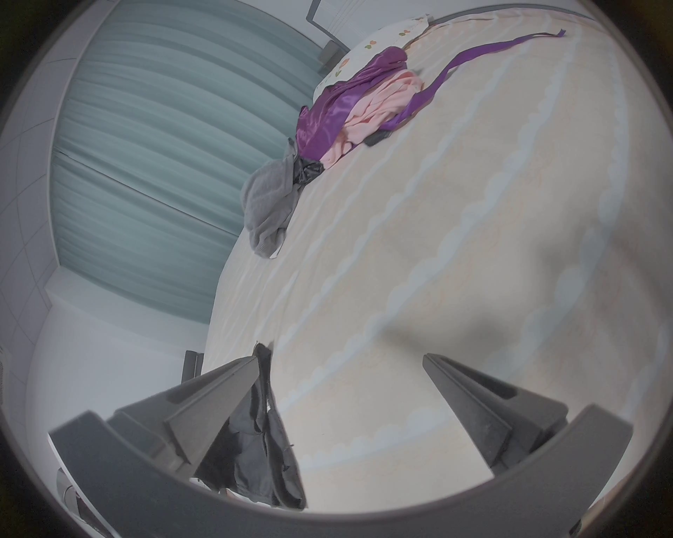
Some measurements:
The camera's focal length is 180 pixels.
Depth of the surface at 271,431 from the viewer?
18.1 cm
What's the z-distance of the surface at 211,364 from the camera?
63.0 cm
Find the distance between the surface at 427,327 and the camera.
10.7 cm
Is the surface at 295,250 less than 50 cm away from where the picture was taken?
Yes
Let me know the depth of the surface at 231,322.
52.7 cm
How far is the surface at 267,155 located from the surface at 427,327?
155.9 cm
